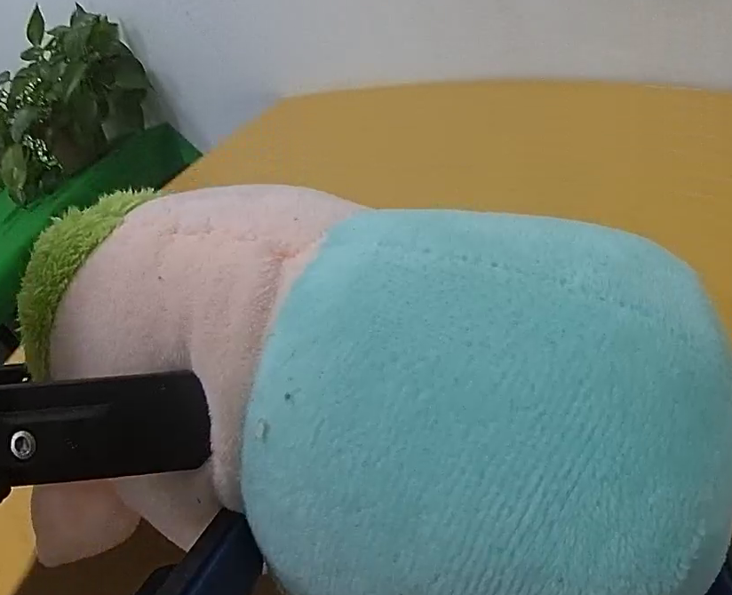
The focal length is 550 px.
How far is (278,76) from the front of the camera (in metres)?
0.800

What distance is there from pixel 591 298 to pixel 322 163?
48.0cm

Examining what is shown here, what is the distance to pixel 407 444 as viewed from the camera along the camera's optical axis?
2.87 inches

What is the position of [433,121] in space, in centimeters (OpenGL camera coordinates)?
(6.2, 17.5, -52.4)

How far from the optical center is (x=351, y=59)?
703 millimetres

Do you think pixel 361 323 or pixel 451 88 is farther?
pixel 451 88

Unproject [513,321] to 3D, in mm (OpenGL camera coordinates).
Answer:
(20, -3, -74)

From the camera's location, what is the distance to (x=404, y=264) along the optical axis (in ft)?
0.269

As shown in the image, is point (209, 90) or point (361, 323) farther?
point (209, 90)

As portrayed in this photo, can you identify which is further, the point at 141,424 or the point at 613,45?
the point at 613,45

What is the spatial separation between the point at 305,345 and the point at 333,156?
1.562 ft

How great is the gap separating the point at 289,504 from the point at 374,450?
0.018 metres

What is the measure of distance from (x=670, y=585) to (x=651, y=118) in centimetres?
44.7

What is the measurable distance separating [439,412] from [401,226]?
0.031 metres

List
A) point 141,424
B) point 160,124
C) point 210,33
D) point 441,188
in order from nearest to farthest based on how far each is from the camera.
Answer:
point 141,424
point 441,188
point 210,33
point 160,124

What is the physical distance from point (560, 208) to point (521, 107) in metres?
0.188

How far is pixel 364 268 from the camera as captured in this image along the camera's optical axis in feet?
0.275

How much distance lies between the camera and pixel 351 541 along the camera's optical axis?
75 millimetres

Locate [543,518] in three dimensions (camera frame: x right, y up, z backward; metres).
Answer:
(0.022, -0.029, -0.065)

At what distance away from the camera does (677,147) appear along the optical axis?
1.185 feet

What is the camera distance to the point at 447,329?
0.249ft

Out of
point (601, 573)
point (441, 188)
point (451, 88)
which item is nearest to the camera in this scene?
point (601, 573)

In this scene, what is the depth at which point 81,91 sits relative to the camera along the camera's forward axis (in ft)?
2.804
